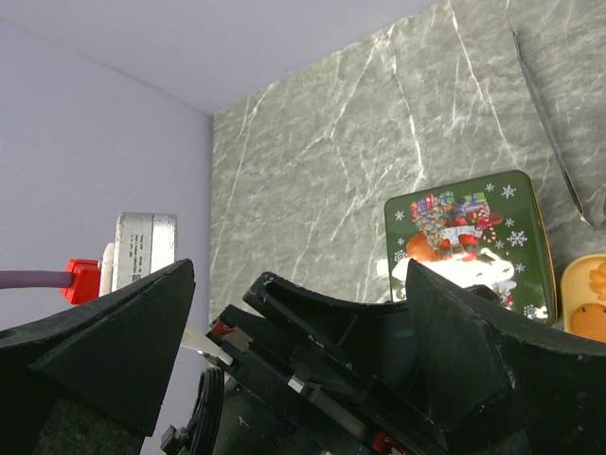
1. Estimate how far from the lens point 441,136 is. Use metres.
about 0.521 m
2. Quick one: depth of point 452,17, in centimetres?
about 53.7 cm
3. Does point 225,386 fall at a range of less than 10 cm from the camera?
no
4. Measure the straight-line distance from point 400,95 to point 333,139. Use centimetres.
about 12.9 cm
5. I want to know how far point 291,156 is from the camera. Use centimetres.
about 69.0 cm
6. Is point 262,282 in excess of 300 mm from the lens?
no
